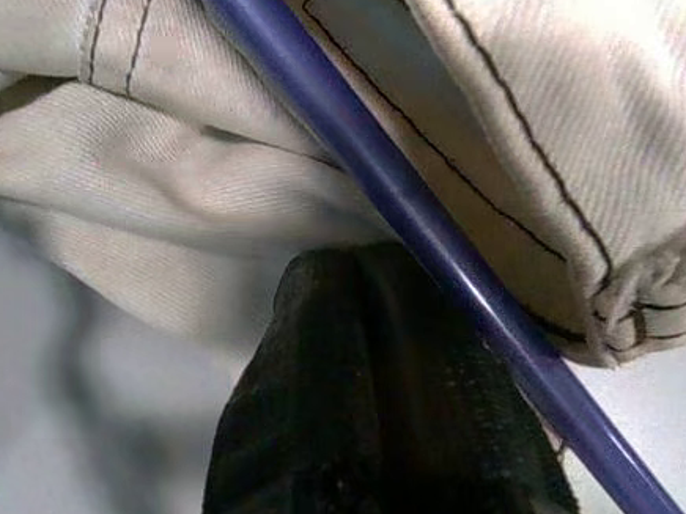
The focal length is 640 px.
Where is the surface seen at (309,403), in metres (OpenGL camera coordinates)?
(-0.003, -0.014, -0.063)

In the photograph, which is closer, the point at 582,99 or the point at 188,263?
the point at 582,99

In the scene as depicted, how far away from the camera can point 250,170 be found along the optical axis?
0.089 metres

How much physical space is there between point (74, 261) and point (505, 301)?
73 millimetres

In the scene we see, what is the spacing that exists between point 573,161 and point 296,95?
3.0 cm

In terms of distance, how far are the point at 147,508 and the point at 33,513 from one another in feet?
0.066

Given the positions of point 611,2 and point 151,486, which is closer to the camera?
point 611,2

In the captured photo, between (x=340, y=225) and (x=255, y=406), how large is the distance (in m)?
0.032

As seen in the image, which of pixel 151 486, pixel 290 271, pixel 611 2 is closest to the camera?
pixel 611 2

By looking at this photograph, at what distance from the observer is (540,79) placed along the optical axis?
6.1 cm

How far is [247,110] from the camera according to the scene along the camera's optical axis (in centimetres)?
8.0

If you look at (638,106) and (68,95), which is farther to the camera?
(68,95)

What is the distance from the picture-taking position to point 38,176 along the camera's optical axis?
9.6cm

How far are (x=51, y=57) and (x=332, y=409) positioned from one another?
5.9 cm

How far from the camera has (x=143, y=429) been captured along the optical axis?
12.2 centimetres

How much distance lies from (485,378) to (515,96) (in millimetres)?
28

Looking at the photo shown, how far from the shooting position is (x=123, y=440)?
12.2cm

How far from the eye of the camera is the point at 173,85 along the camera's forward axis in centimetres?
8.0

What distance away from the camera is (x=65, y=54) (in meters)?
0.080

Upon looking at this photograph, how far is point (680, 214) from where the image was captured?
0.066 meters

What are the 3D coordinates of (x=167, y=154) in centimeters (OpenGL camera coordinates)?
(-2.6, 1.5, -9.2)

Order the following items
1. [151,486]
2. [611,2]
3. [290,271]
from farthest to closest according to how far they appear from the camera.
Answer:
1. [151,486]
2. [290,271]
3. [611,2]

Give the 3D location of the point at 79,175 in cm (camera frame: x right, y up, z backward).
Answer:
(-4.1, 1.3, -9.5)
